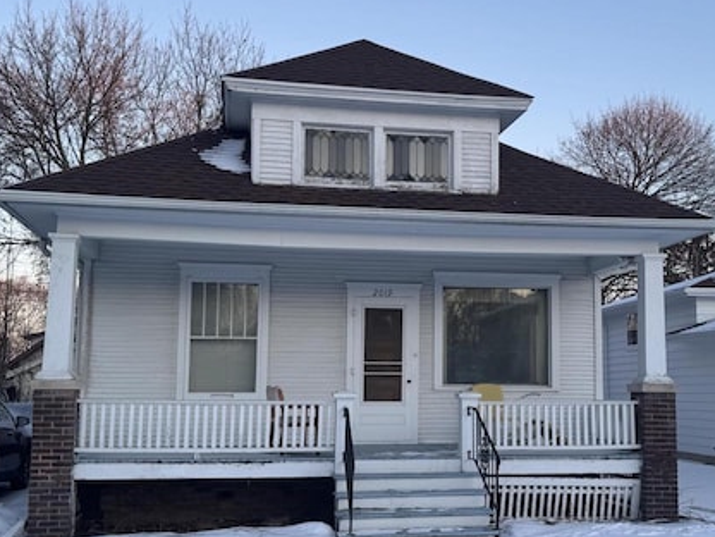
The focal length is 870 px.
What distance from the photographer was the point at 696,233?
11.1 metres

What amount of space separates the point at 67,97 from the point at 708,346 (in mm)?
19328

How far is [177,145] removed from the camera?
1241cm

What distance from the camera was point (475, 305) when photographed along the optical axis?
12.8 meters

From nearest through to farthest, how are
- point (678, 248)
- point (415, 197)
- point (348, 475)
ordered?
point (348, 475), point (415, 197), point (678, 248)

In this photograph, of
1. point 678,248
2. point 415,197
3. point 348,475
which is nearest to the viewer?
point 348,475

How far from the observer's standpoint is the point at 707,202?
3481cm

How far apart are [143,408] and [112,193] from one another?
2612mm

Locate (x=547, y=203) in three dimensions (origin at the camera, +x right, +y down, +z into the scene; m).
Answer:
(2.50, -0.85, 11.37)

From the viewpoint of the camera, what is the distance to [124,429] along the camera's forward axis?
11115mm

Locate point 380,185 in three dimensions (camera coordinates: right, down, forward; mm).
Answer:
(320, -1130, 11888)

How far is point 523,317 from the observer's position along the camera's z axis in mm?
12973

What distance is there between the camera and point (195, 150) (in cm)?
1236

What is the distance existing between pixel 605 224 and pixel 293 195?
3922 mm

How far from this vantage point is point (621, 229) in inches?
429

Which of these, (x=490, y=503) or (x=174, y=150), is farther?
(x=174, y=150)

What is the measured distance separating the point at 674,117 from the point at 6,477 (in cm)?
3037

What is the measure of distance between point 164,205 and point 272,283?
103 inches

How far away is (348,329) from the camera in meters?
12.5

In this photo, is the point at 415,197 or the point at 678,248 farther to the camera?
the point at 678,248

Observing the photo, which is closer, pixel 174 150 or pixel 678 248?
pixel 174 150

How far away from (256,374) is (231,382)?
374 mm

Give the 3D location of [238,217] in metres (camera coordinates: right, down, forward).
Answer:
(-1.41, -0.60, 10.49)
